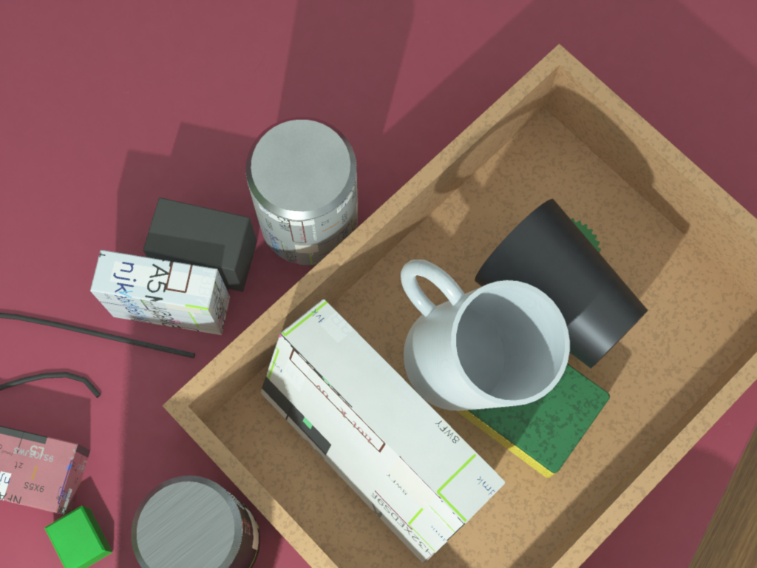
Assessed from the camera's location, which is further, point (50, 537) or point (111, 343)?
point (111, 343)

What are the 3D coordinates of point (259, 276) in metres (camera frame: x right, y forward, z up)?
(-0.089, 0.818, 0.006)

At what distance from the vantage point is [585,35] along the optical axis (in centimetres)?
87.7

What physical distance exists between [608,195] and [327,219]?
23.6 cm

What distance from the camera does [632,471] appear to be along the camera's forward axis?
76.2cm

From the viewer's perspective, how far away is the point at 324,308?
0.710 meters

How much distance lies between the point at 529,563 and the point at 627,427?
121 mm

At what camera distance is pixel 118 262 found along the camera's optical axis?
0.745 metres

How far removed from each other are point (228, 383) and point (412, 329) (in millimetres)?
132

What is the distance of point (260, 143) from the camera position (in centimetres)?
73.0

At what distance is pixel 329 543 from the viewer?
761mm

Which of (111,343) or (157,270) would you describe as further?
(111,343)

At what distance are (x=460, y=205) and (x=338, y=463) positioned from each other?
8.65 inches

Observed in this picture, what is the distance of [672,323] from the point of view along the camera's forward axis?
80.8 cm

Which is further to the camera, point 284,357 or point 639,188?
point 639,188

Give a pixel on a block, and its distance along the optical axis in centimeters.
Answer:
[202, 239], 76.7 centimeters

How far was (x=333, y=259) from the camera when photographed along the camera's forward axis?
2.441 ft

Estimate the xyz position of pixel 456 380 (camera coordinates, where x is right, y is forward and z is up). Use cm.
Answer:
(4.6, 65.1, -5.8)
